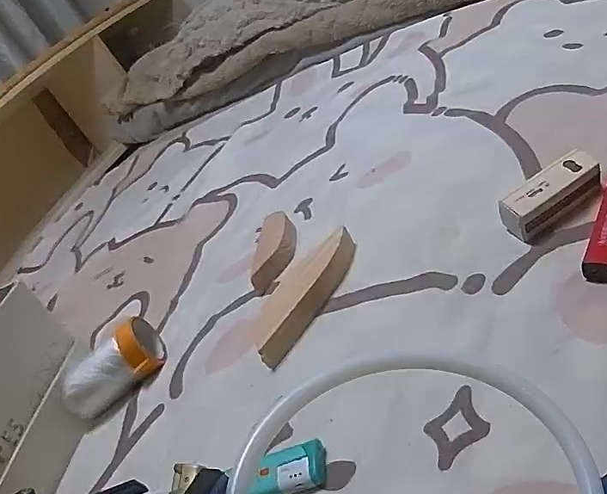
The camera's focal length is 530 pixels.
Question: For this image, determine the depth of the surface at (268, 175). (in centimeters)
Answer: 54.5 cm

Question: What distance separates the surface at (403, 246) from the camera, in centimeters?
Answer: 30.2 cm

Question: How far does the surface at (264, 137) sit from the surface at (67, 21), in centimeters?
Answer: 113.0 cm

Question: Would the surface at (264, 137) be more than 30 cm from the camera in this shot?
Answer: yep

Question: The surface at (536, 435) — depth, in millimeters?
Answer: 161 mm

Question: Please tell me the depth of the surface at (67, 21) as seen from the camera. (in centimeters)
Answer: 138.4 cm

